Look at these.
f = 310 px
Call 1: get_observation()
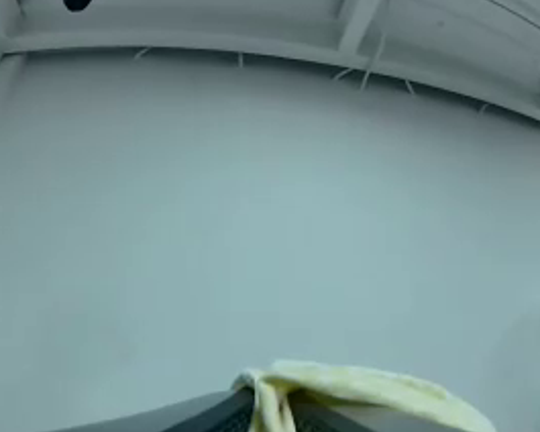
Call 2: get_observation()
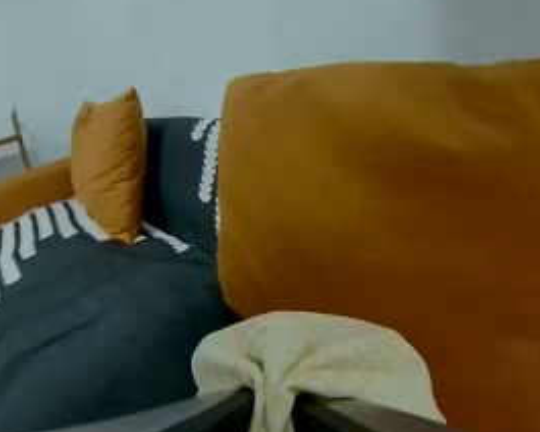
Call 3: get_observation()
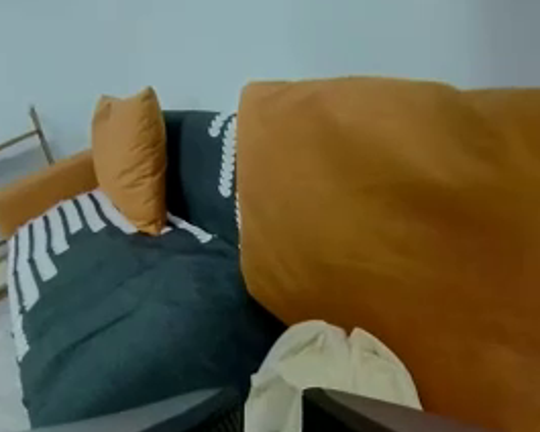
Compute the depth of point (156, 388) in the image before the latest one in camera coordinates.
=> 0.37 meters.
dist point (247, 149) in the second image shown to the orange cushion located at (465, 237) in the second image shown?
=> 0.26 meters.
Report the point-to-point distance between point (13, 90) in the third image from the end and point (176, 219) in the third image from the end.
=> 1.26 meters.
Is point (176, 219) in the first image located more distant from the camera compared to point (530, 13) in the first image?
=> No.
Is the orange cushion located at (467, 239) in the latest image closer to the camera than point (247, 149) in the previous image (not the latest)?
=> Yes.
